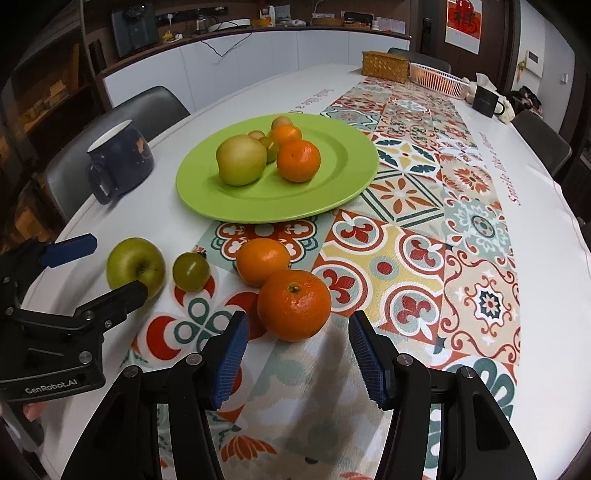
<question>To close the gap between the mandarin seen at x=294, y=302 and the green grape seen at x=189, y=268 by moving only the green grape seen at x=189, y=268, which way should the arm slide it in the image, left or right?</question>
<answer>Right</answer>
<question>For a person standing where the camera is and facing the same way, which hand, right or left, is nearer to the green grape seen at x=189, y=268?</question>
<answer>Left</answer>
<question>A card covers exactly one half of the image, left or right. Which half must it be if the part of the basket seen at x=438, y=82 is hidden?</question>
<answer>Right</answer>
